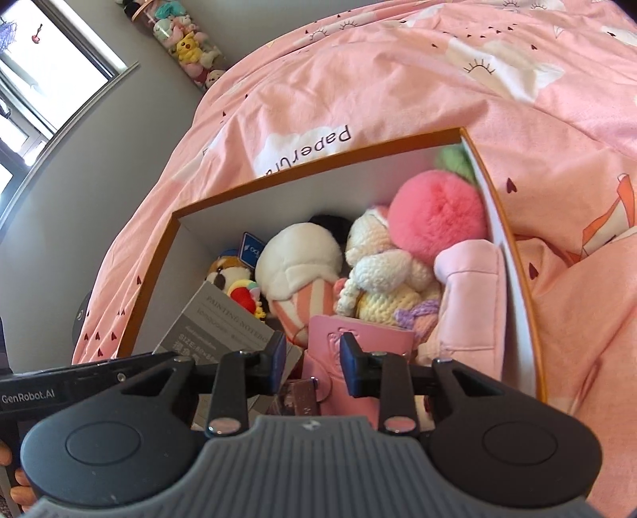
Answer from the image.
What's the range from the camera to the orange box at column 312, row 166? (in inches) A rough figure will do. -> 9 in
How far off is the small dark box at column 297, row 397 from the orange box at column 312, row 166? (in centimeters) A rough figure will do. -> 18 cm
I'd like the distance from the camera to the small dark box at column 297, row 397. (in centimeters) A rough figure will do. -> 19 cm
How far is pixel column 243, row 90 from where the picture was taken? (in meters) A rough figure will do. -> 0.69 m
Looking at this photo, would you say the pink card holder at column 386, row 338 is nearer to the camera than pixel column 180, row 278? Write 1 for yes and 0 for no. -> 1
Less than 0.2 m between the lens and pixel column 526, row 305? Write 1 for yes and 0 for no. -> 1
